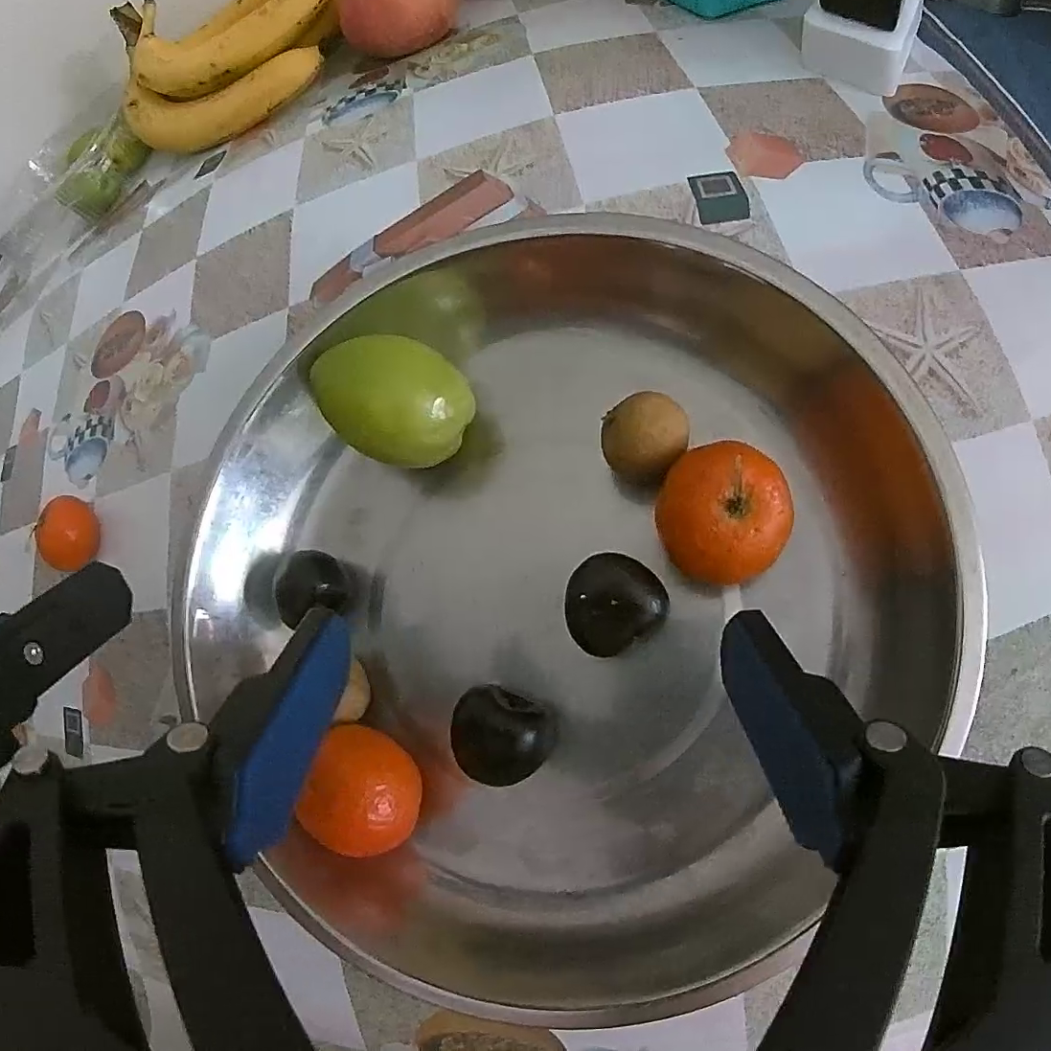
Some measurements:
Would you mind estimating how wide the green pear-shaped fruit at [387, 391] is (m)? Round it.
It's about 0.04 meters across.
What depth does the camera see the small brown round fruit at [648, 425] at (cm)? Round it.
Its depth is about 16 centimeters.
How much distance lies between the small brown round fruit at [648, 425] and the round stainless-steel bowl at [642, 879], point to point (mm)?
Straight line: 131 millimeters.
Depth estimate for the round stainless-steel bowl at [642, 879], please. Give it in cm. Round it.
14 centimeters.
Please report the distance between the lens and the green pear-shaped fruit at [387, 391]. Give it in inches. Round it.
It's roughly 7 inches from the lens.
